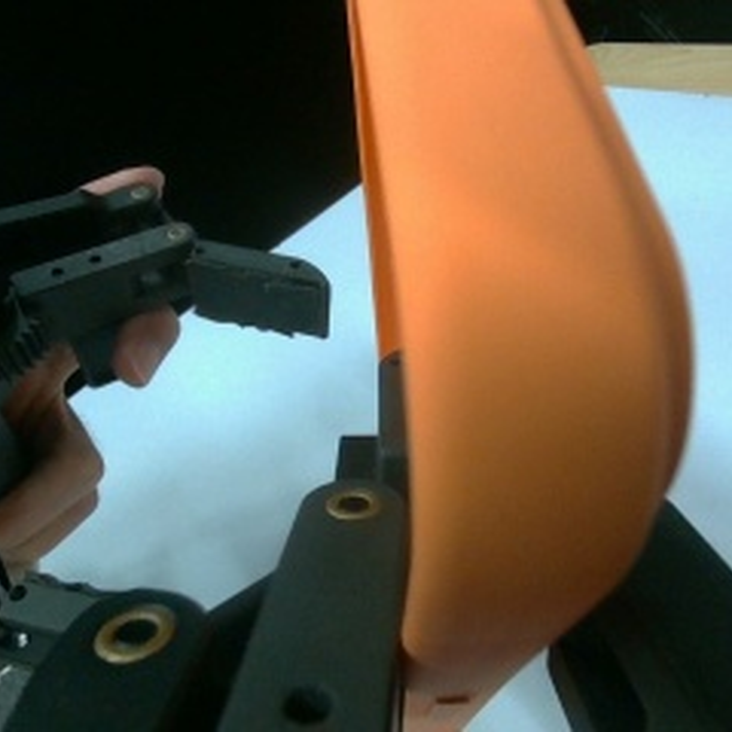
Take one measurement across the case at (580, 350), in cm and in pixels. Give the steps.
Physical size ≈ 2.0 cm
Opposite edges: (402, 365), (691, 342)
Size in pixels = √((691 - 402)² + (365 - 342)²) = 290 px
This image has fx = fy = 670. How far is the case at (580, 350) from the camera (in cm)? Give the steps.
Distance = focal length · physical size / size in pixels = 670 · 2.0 / 290 = 4.6 cm
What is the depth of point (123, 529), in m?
0.358
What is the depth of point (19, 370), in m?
0.175
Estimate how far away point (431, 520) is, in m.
0.050
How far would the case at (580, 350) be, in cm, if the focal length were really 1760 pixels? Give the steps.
Distance = focal length · physical size / size in pixels = 1760 · 2.0 / 290 = 12.1 cm
